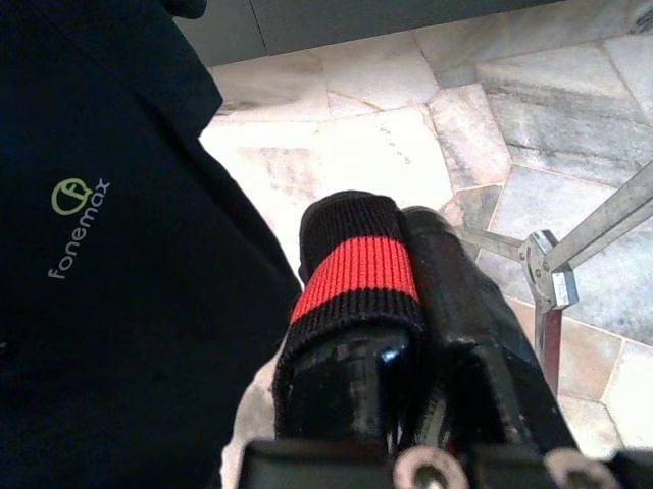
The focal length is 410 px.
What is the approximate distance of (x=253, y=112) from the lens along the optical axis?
1.014 metres

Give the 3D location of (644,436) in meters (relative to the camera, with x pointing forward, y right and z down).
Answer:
(0.599, 0.463, 0.287)

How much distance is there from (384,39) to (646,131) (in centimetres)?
62.1

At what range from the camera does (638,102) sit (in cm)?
84.8

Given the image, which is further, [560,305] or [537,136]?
[537,136]

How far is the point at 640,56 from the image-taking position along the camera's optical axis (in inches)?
35.19

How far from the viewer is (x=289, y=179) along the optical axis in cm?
90.6

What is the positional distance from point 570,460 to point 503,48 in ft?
3.605

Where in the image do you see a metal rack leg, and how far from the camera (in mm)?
(572,255), 352 mm

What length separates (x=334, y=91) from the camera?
3.288 ft

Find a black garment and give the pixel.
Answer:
(113,233)

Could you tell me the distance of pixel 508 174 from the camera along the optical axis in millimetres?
824

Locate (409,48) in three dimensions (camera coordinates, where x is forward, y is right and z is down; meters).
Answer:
(1.020, 0.207, -0.478)

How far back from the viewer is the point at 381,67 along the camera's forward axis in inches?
39.73

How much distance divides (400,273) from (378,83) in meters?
1.009

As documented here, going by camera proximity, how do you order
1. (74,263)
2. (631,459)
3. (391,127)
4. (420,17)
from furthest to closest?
(391,127) → (420,17) → (74,263) → (631,459)

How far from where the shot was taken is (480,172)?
83.7cm

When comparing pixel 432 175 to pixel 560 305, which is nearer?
pixel 560 305

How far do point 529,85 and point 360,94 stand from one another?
377mm
